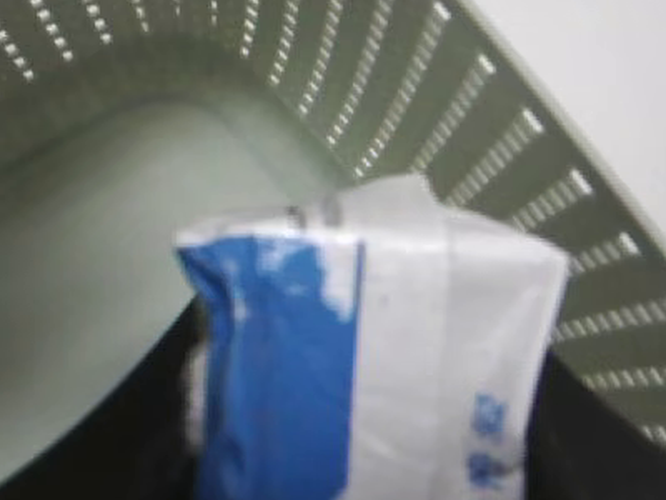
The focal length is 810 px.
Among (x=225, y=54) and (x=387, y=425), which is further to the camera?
(x=225, y=54)

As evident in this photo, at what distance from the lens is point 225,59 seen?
0.873 ft

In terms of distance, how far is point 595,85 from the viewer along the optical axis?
281mm

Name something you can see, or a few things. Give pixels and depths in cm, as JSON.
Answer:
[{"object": "carton", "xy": [353, 402], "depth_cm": 7.5}, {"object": "basket floor", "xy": [37, 285], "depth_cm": 25.6}]

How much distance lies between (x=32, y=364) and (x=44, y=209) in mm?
48

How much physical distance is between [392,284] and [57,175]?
0.689 feet

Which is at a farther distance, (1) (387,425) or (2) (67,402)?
(2) (67,402)

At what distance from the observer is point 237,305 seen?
0.07 m

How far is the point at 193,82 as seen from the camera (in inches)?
10.49

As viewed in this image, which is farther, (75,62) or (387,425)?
(75,62)

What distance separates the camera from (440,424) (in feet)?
0.26

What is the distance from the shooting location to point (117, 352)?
253mm

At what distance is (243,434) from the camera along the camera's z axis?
0.07 m

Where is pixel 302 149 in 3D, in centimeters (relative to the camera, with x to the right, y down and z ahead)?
(-1.0, -3.3, 26.5)

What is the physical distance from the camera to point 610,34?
0.934 feet

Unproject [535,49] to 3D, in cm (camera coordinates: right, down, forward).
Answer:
(7.1, -7.1, 28.3)

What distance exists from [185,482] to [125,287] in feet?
0.58
